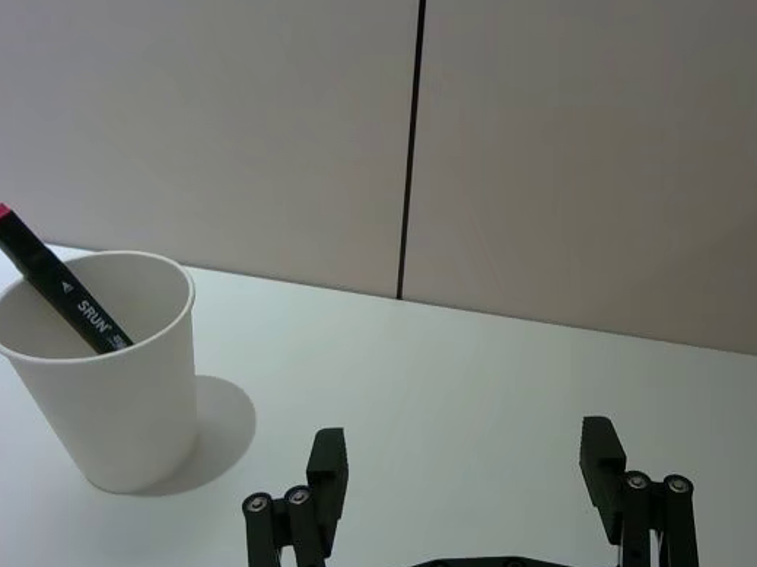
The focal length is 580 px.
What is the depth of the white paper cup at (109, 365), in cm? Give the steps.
Physical size ≈ 8.2 cm
Edge pixels: (44, 411), (191, 309)
Size in the image = √((191 − 44)² + (411 − 309)²) = 179 px
Distance = focal length × physical size ÷ size in the image = 580 × 8.2 ÷ 179 = 26.6 cm
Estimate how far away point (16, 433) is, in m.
0.347
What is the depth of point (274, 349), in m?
0.427
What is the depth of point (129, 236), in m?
0.485
